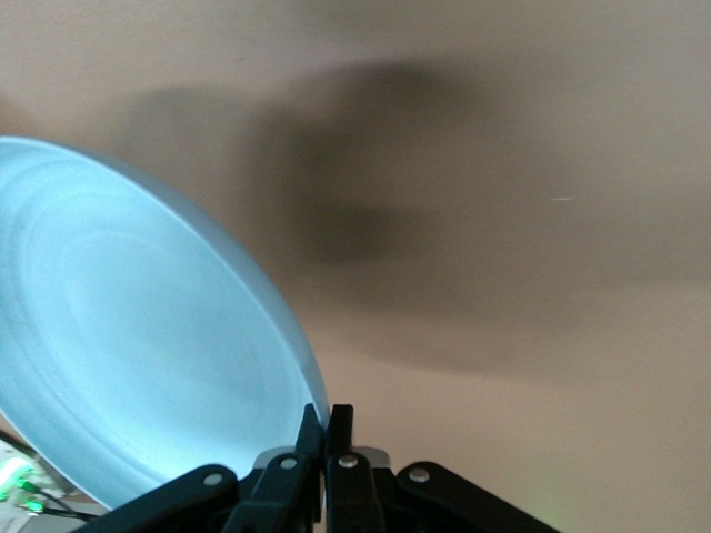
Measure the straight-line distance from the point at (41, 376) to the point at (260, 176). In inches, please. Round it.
6

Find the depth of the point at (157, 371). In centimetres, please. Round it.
20

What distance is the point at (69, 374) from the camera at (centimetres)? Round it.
22

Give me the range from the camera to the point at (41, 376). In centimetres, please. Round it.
22

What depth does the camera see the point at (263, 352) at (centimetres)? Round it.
17

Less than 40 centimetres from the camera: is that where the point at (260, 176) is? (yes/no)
Yes.

